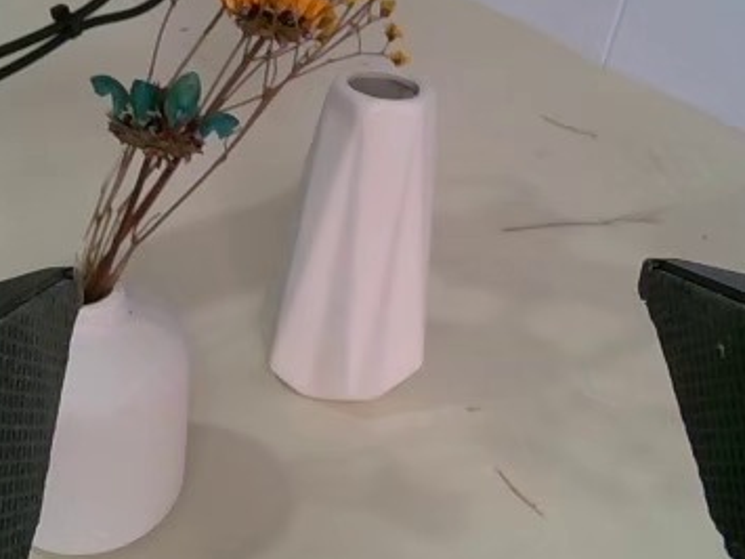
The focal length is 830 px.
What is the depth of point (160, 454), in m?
0.29
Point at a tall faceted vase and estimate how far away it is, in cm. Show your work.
Location: (351, 309)
Opposite edges: (339, 400), (398, 75)
Apparent size = √((398 - 339)² + (400 - 75)²) = 330 px
Actual size ≈ 14.7 cm
Depth = focal length · actual size / apparent size = 830 · 14.7 / 330 = 37.0 cm
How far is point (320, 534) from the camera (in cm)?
32.3
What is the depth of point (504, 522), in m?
0.34
